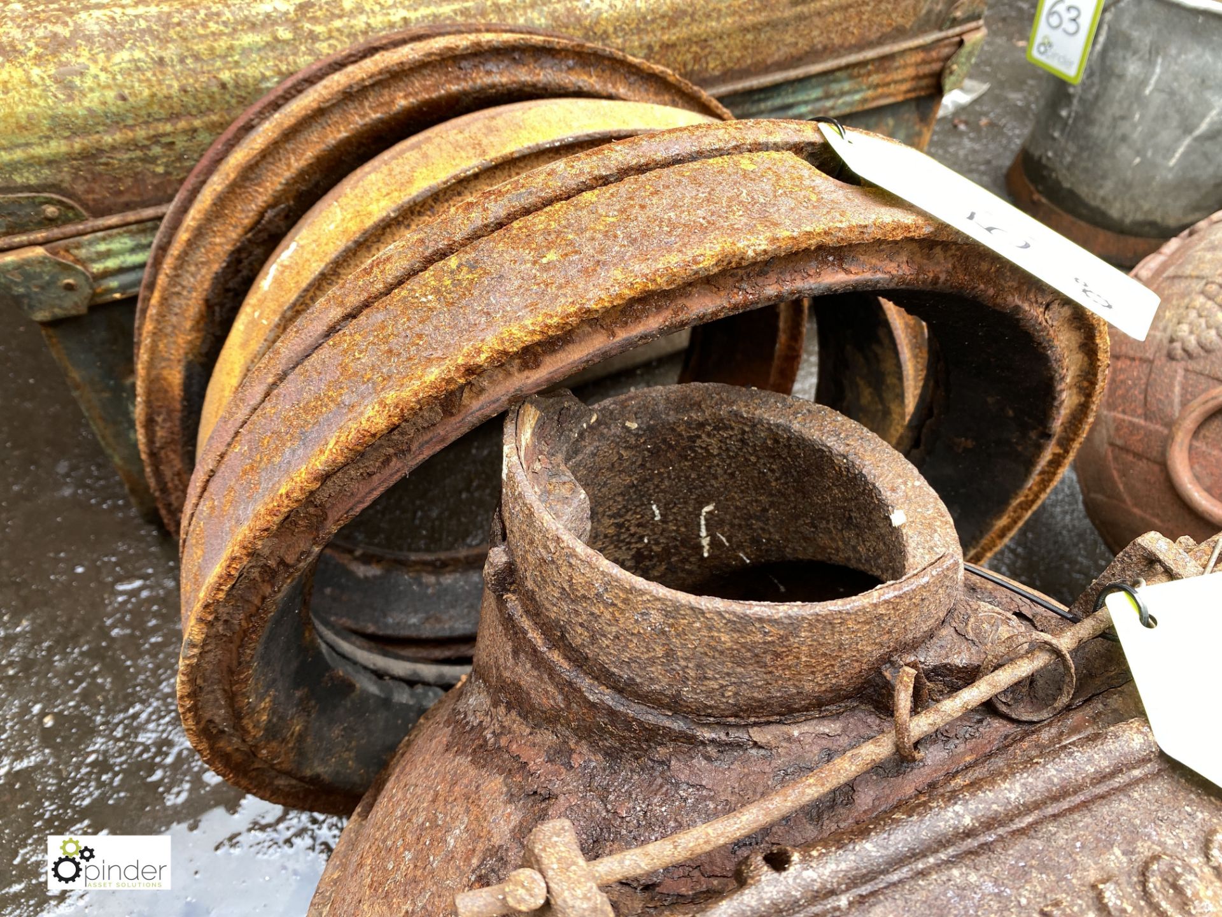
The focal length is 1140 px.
(1) For the log: distance between the spot at pixel 718,654 and the white auction tag at 997,227 in m? Roughly is fine.
Solution: 0.19 meters
(2) For the log: distance between the spot at pixel 267,196 and the spot at pixel 1184,755 in m? Roughly is fine.
Solution: 0.44 meters
(3) In this picture, how far from the camera is the white auction tag at 997,227 in m? Roughly is fine.
Solution: 0.41 meters
(4) Is the spot at pixel 1184,755 more than 0.2 meters from where the picture was taken? True or false?
Solution: true
(5) camera to the spot at pixel 718,654 distance pls
Report lengths in m. Roughly is fine.
Solution: 0.37 meters
(6) From where the camera stands, is the spot at pixel 267,196 or the spot at pixel 609,739 closer?
Solution: the spot at pixel 609,739
